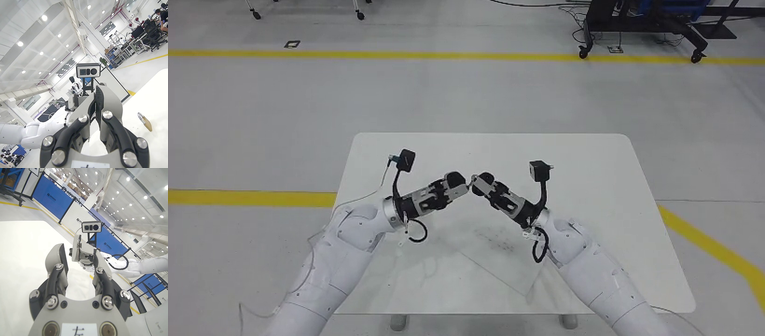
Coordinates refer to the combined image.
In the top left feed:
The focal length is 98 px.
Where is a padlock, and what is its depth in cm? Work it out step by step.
Pixel: (144, 121)
Opposite edges: (137, 113), (152, 129)
Apparent span = √((152 - 137)² + (129 - 113)²) = 22 px
Actual span ≈ 6.6 cm
Depth = focal length × actual span / apparent span = 98 × 6.6 / 22 = 29.4 cm
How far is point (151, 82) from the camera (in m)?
0.519
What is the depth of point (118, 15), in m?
5.439
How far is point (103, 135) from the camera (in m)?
0.091
